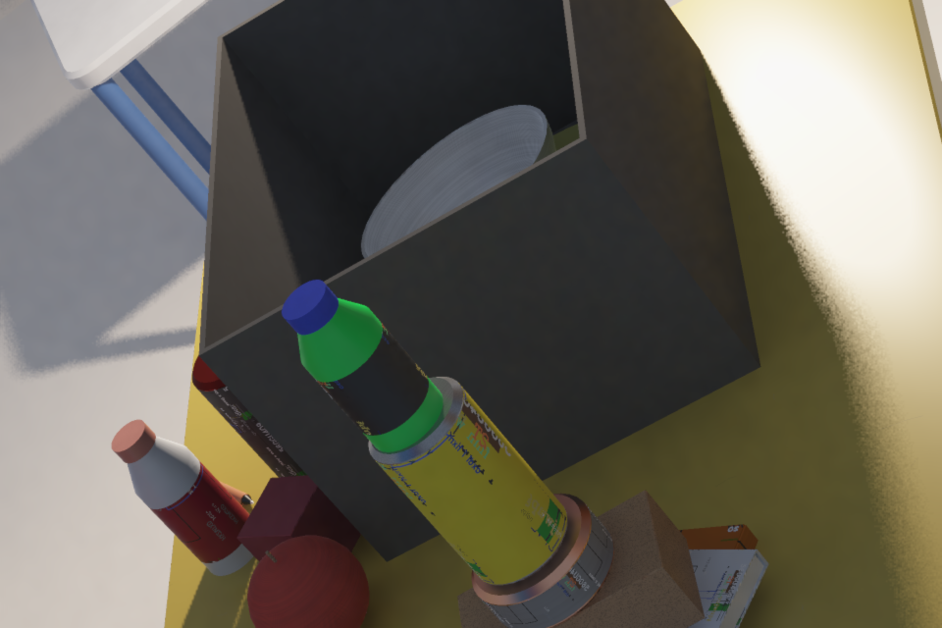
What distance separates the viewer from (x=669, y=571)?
69.14 inches

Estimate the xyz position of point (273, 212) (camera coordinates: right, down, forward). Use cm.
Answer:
(-14.5, -7.5, 217.5)

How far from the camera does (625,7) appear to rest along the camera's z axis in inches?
83.77

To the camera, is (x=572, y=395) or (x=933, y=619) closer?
(x=933, y=619)

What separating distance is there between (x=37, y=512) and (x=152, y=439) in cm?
172.6

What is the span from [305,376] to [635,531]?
11.20 inches

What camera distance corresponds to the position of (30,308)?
165.37 inches

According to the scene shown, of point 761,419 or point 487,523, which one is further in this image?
point 761,419

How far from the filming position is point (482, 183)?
2.259m

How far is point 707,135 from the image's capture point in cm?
216.3

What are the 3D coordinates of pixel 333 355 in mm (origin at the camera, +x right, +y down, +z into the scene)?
(-77, 23, 1656)

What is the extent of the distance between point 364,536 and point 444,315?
0.645ft

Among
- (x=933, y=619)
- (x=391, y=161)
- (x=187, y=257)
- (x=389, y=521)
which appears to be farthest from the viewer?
(x=187, y=257)

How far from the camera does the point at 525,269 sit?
191.1 centimetres

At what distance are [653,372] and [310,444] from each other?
0.235m

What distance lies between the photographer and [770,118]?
2165mm

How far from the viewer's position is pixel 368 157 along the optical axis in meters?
2.329
